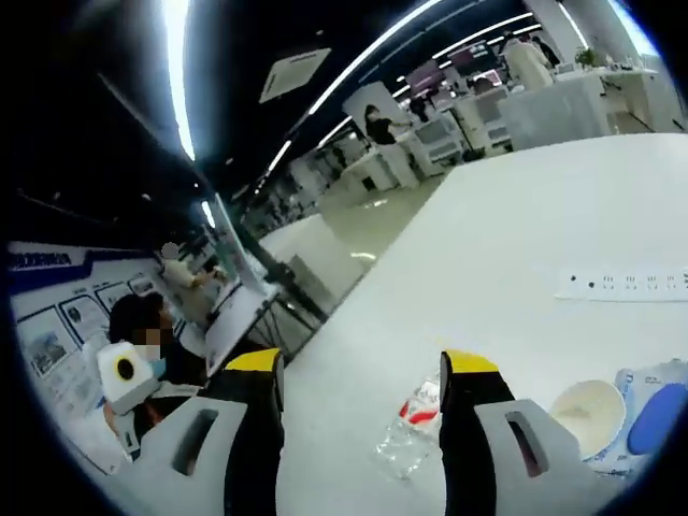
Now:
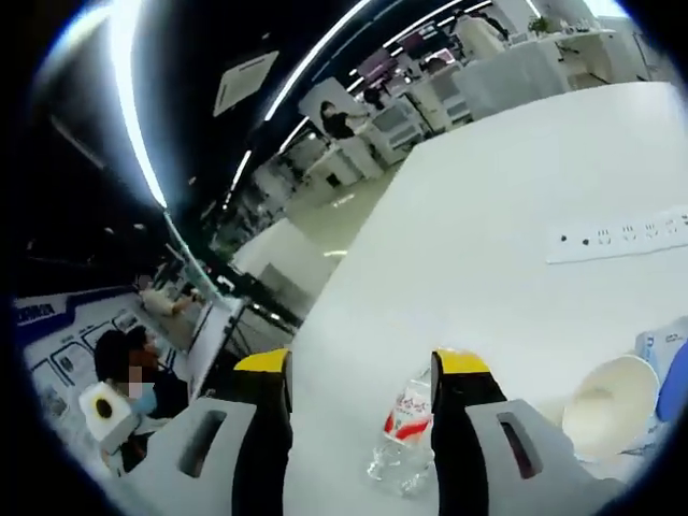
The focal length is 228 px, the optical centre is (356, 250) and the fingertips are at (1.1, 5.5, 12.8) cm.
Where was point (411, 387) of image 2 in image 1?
[427, 381]
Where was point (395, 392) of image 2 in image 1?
[411, 386]
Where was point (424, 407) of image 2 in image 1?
[436, 399]
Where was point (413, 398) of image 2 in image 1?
[428, 390]
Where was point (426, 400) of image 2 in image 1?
[439, 393]
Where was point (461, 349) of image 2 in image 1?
[470, 352]
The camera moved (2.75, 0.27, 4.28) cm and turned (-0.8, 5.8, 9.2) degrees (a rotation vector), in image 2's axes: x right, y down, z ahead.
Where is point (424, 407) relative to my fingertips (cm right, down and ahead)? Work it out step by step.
Same point in image 1: (436, 399)
Lens distortion: large, but it mostly cancels out here
With the camera's turn undone = (436, 399) rotated by (0.8, -5.8, -9.2) degrees = (432, 377)
Disparity in y = 377 − 407 = -30 px
Pixels from centre = 377 − 250 = 127 px
Depth = (focal length × move down − pixels from centre × move ahead) ÷ disparity = (228 × 0.27 − 127 × 4.28) ÷ (-30) = (61.56 − 543.56) ÷ (-30) = -482 ÷ (-30) = 16.1 cm
Right of the camera ≈ 6.0 cm
Down from the camera ≈ 14.0 cm
Offset = (right, down, depth) − fingertips = (6.0, 14.0, 16.1) − (1.1, 5.5, 12.8) = (4.9, 8.5, 3.3) cm
Between the fingers? no
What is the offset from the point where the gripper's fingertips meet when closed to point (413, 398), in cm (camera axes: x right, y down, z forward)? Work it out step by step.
Same point in image 1: (428, 390)
Lens distortion: large, but it mostly cancels out here
With the camera's turn undone = (428, 390) rotated by (0.8, -5.8, -9.2) degrees = (423, 371)
Disparity in y = 371 − 398 = -27 px
Pixels from centre = 371 − 250 = 121 px
Depth = (focal length × move down − pixels from centre × move ahead) ÷ disparity = (228 × 0.27 − 121 × 4.28) ÷ (-27) = (61.56 − 517.88) ÷ (-27) = -456.32 ÷ (-27) = 16.9 cm
Right of the camera ≈ 5.1 cm
Down from the camera ≈ 13.3 cm
Offset = (right, down, depth) − fingertips = (5.1, 13.3, 16.9) − (1.1, 5.5, 12.8) = (4.0, 7.8, 4.1) cm
Between the fingers? no
